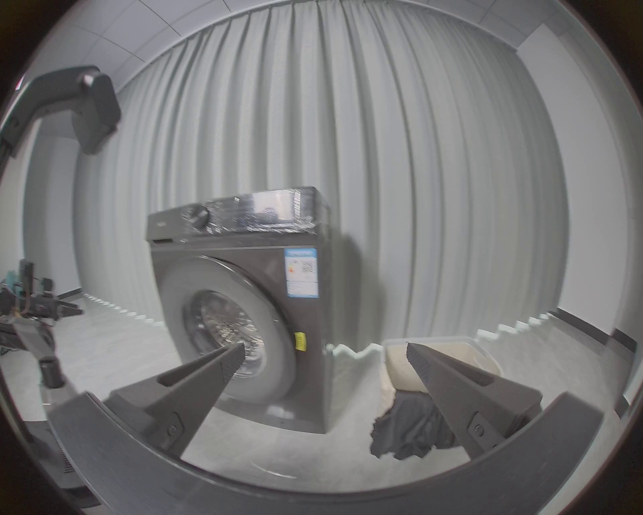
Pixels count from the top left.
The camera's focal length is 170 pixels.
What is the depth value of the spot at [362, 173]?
Its depth is about 81.2 cm.
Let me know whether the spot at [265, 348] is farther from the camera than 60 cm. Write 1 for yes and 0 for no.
0
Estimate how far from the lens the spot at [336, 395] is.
Looks like 69.1 cm.
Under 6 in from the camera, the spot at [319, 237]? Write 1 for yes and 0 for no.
0
